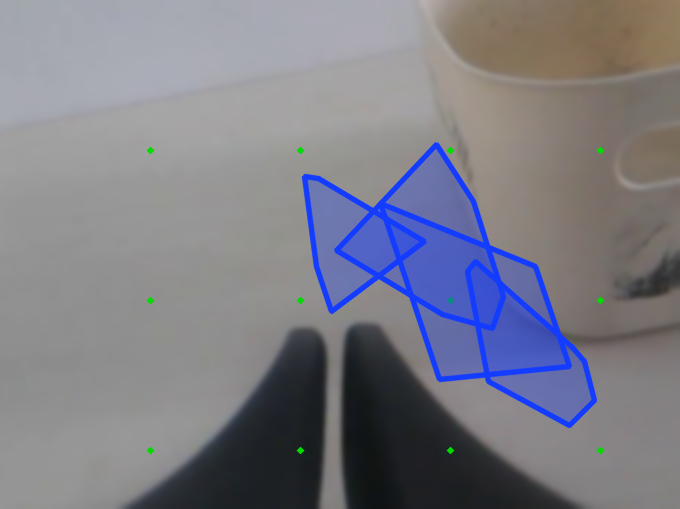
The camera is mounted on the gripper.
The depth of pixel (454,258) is 16.6 inches.
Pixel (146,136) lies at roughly 25.4 inches from the camera.
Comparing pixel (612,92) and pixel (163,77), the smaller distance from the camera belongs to pixel (612,92).
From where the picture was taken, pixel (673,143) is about 18.0 inches away.
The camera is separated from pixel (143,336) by 16.8 inches.
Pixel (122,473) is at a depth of 13.7 inches.
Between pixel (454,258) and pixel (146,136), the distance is 13.8 inches.
